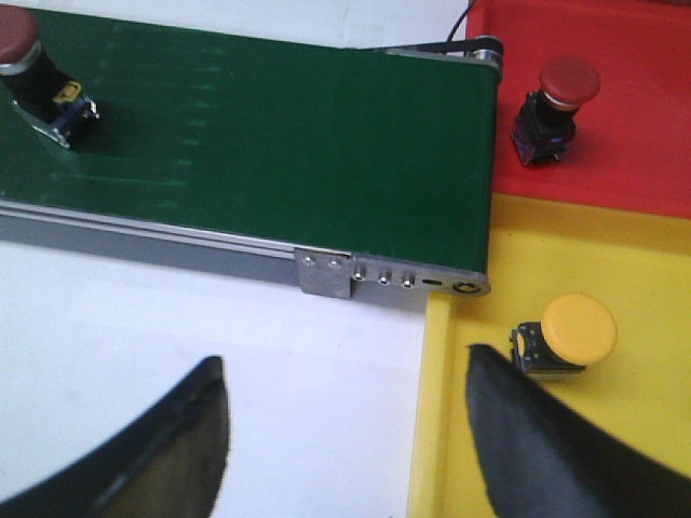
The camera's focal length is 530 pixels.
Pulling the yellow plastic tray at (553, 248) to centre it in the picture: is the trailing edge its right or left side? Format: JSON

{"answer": "right"}

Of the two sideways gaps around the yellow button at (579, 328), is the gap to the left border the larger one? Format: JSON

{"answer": "yes"}

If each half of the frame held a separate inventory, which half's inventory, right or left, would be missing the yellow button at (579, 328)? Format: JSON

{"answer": "left"}

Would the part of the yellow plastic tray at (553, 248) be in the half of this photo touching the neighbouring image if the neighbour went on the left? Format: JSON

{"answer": "no"}

